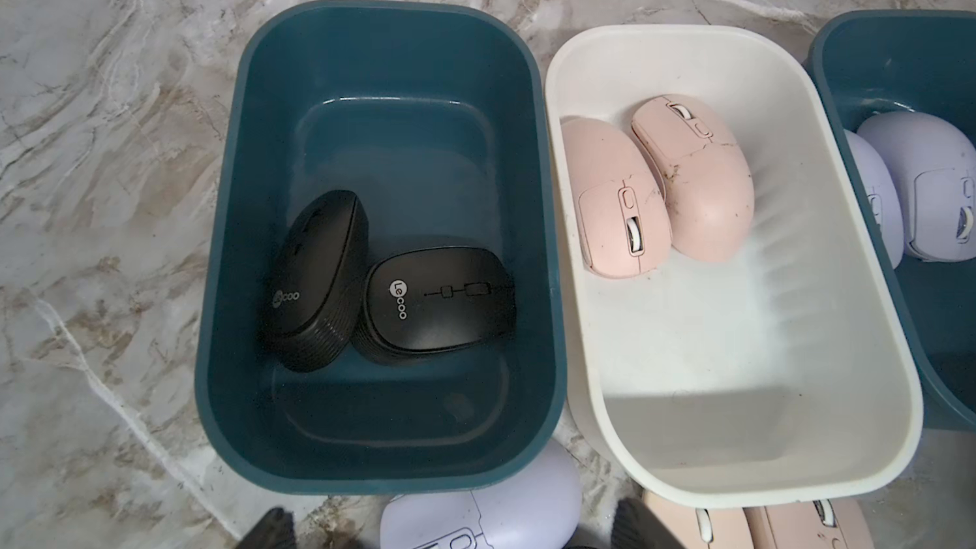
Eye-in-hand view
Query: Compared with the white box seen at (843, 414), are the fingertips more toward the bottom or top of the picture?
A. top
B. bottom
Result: B
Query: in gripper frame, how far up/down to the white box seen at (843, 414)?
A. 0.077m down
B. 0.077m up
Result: A
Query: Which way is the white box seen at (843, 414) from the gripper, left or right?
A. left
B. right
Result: B
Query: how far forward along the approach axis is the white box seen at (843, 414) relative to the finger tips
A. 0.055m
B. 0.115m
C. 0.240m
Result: B
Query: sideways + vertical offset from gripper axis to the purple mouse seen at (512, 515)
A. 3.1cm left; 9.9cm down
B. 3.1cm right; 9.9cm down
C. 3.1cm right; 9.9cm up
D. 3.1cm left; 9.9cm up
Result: B
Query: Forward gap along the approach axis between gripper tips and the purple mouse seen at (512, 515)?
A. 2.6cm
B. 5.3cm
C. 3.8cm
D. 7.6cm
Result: D
